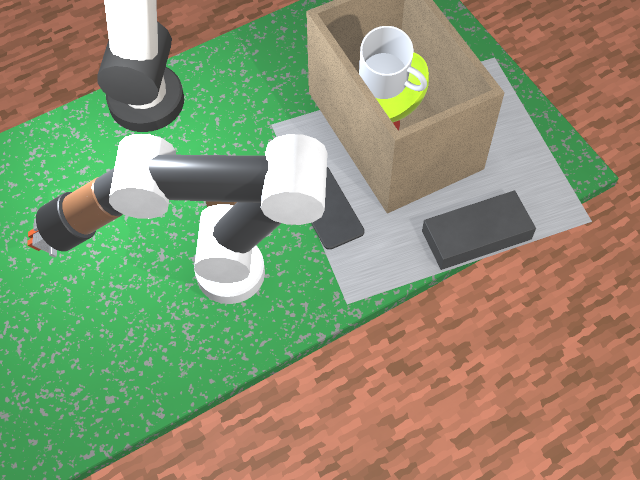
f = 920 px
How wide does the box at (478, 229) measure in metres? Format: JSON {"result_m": 0.09}
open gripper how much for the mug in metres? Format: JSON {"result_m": 0.09}
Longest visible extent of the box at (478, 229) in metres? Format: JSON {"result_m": 0.18}
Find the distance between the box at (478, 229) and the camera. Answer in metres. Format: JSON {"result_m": 1.55}
